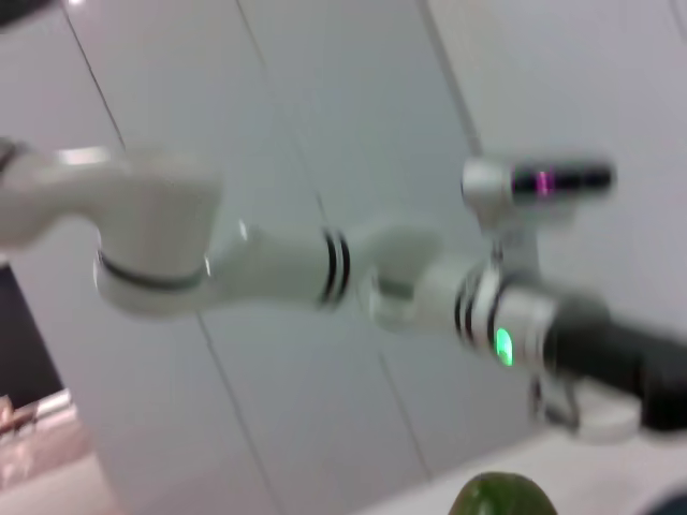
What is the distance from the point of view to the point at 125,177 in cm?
37.0

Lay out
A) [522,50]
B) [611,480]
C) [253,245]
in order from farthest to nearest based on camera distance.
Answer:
[522,50] > [611,480] > [253,245]

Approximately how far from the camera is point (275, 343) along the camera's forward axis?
4.235 feet

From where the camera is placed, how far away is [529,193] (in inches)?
14.66

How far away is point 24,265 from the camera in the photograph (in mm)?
1247

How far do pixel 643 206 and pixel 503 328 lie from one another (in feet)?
1.550

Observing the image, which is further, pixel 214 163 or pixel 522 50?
pixel 214 163

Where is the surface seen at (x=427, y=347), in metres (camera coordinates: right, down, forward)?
(0.154, 0.175, 1.293)

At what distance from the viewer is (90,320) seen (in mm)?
1268

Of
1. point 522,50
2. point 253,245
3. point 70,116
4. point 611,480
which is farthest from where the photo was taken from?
point 70,116

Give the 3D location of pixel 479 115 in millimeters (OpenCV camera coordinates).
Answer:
(226, -254, 1146)

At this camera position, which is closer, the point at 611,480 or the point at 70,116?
the point at 611,480

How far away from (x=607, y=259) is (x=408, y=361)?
0.496 meters

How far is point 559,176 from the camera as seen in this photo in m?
0.376

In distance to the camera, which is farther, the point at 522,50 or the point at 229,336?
the point at 229,336

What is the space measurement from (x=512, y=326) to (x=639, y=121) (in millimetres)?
443

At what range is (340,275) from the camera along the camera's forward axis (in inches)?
19.01

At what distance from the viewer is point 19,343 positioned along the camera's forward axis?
12.467 feet

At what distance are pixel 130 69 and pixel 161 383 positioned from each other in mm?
599

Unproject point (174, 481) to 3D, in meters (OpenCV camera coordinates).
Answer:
(-0.355, 0.447, 1.319)

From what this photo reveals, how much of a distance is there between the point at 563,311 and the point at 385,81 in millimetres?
911

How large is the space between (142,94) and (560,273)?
2.627ft

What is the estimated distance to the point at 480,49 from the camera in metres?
1.029
